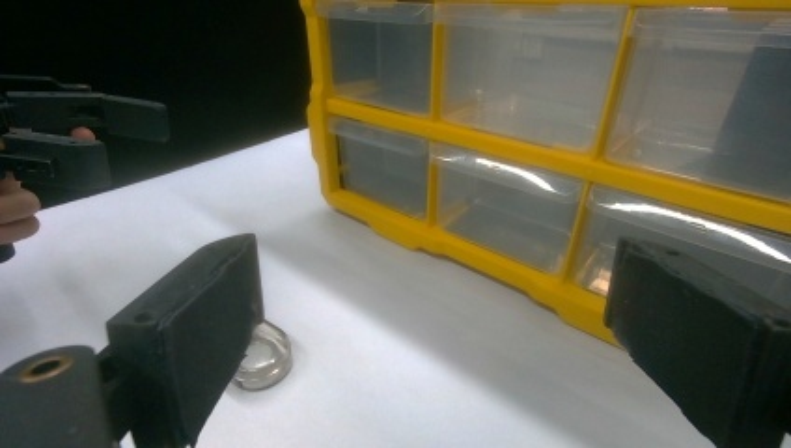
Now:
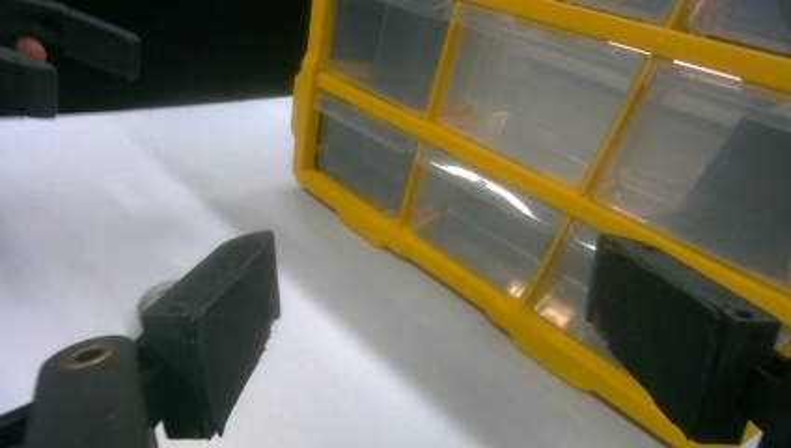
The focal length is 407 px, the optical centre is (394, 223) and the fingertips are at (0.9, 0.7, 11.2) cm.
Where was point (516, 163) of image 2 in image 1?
[525, 142]
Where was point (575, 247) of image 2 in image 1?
[599, 211]
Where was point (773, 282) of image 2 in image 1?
out of view
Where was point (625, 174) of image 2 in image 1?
[641, 128]
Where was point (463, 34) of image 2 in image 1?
[449, 31]
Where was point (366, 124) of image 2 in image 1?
[378, 136]
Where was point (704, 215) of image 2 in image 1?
[733, 152]
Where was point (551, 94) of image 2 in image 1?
[546, 67]
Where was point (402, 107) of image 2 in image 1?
[406, 113]
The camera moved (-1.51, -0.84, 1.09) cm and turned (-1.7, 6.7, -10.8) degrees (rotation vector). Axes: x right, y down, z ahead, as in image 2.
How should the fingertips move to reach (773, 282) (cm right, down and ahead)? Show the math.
Same point in image 1: out of view, so can't triangulate
Depth by eye ≈ 19.7 cm
Right of the camera ≈ 18.5 cm
Down from the camera ≈ 2.9 cm
Offset = (right, down, depth) - fingertips = (18.5, 2.9, 19.7) - (0.9, 0.7, 11.2) = (17.6, 2.2, 8.5) cm
Between the fingers? no
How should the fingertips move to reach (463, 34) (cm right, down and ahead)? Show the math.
Same point in image 1: (449, 31)
Lens distortion: small
With the camera's turn undone = (449, 31) rotated by (1.7, -6.7, 10.8) degrees = (438, 28)
Shift in x = 438 - 463 = -25 px
Pixels from centre = 438 - 394 = 44 px
Depth = (focal length · move right - pixels from centre · move ahead) / shift = (407 · (-1.51) - 44 · 1.09) / (-25) = (-614.57 - 47.96) / (-25) = -662.53 / (-25) = 26.5 cm
Right of the camera = (x - centre x) · depth / focal length = (463 - 394) · 26.5 / 407 = 4.5 cm
Down from the camera = (y - centre y) · depth / focal length = (34 - 223) · 26.5 / 407 = -12.3 cm
Offset = (right, down, depth) - fingertips = (4.5, -12.3, 26.5) - (0.9, 0.7, 11.2) = (3.6, -13.0, 15.3) cm
Between the fingers? no
